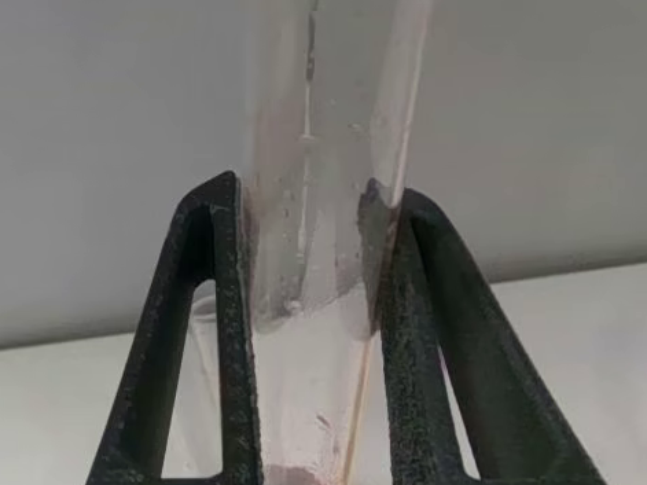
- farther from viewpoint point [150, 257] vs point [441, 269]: point [150, 257]
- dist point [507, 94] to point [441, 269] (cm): 32.4
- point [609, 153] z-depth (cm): 46.7
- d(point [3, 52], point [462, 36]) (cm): 19.6
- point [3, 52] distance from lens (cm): 35.1
